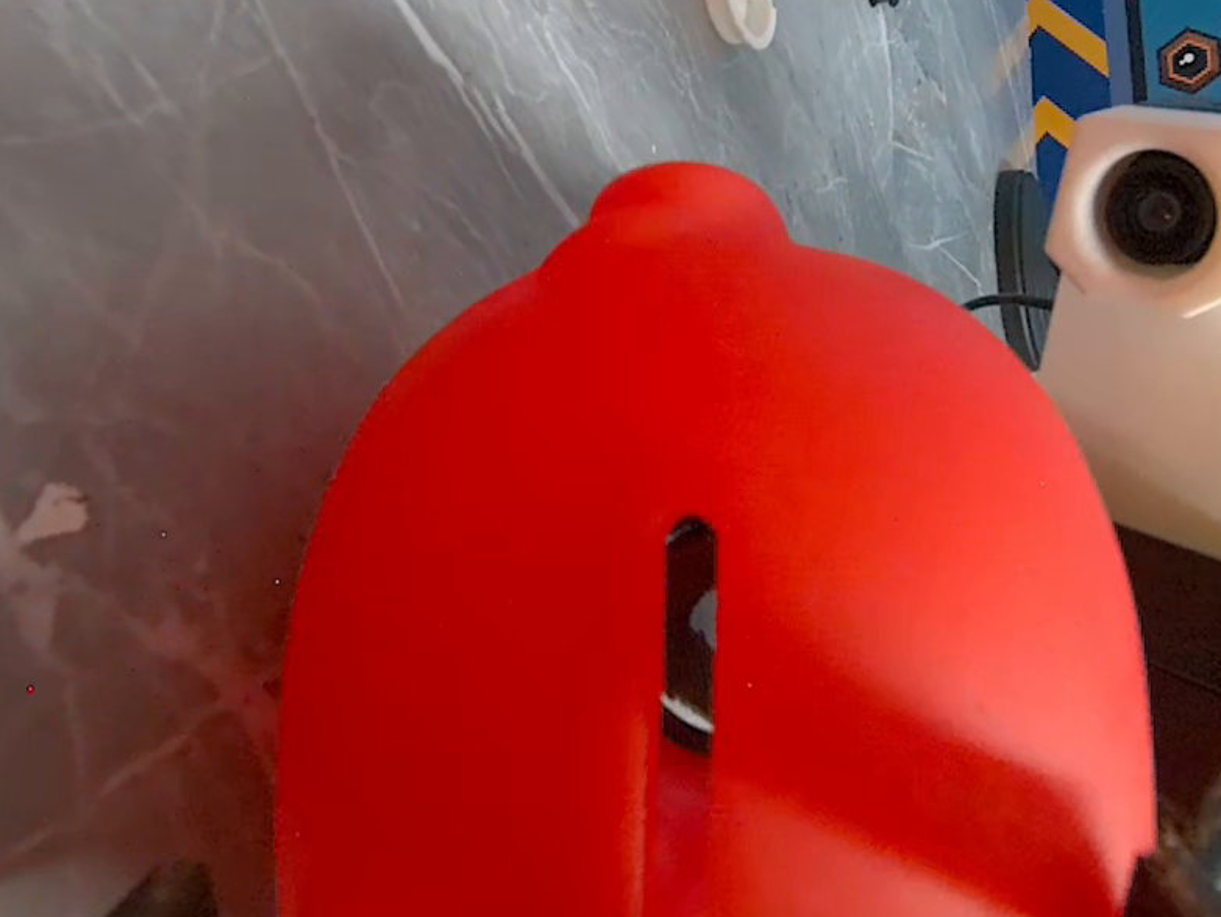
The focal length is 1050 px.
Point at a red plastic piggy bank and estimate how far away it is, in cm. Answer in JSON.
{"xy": [717, 819], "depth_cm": 8.3}
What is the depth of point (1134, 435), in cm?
19.7
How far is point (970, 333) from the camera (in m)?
0.106
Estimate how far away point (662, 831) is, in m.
0.082
